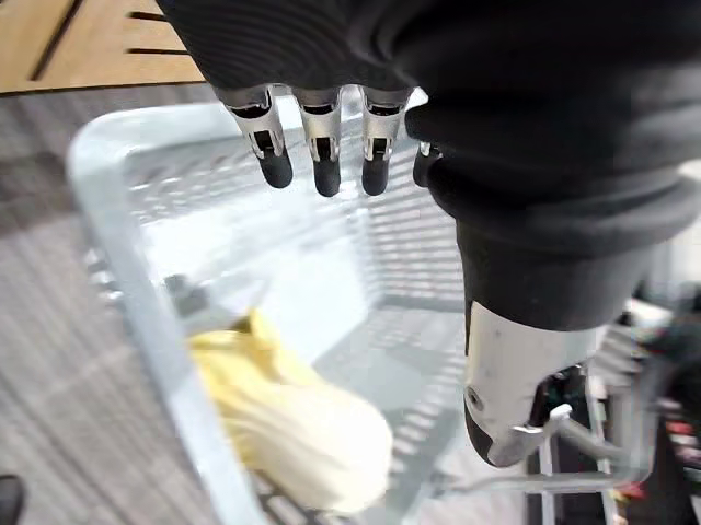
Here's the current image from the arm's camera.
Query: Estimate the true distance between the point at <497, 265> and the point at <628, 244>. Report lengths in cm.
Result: 2.5 centimeters
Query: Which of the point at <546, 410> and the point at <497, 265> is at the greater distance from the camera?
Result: The point at <546, 410>
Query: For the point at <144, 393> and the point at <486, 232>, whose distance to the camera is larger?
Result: The point at <144, 393>
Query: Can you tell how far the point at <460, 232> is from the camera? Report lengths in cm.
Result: 8.8 centimeters
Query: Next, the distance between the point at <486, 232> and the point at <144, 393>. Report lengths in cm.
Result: 69.1 centimeters
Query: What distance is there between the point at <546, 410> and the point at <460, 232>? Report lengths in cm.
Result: 7.0 centimeters
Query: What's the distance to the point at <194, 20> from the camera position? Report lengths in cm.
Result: 7.2 centimeters
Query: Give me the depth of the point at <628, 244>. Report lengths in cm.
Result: 6.2 centimeters
